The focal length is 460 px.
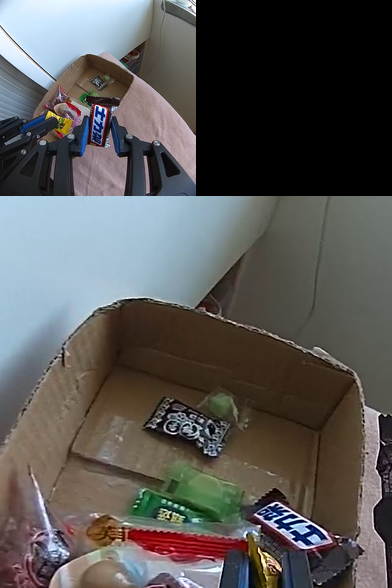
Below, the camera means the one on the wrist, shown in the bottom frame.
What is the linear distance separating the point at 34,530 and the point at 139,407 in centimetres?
12.2

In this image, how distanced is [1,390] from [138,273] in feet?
0.519

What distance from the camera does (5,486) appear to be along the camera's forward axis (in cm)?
20.1

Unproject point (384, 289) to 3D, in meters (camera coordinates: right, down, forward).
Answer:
(0.291, -0.169, 0.663)

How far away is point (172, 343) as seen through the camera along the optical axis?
29.7cm

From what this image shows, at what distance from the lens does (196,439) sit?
0.276 meters

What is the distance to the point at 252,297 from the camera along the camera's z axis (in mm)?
809

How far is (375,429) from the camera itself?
319 millimetres

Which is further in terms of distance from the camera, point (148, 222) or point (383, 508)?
point (148, 222)

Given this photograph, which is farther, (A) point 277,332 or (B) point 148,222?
(A) point 277,332

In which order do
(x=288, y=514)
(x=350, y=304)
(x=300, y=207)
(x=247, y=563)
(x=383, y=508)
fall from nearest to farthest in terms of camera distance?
(x=247, y=563)
(x=383, y=508)
(x=288, y=514)
(x=300, y=207)
(x=350, y=304)

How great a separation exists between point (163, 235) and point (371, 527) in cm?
27.9

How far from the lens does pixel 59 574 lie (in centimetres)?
18.1

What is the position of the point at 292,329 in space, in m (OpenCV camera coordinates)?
(0.171, -0.114, 0.799)

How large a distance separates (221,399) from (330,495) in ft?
0.306

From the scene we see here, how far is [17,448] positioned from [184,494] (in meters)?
0.099

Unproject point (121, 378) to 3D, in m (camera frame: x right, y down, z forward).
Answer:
(-0.051, -0.010, 0.308)

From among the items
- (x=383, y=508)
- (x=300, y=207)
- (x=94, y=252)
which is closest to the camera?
(x=383, y=508)

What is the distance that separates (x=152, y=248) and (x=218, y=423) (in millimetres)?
164

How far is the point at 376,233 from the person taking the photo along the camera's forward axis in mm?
613

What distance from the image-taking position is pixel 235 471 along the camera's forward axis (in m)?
0.276

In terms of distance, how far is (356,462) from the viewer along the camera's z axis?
0.230 metres

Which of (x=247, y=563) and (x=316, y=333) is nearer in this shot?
(x=247, y=563)
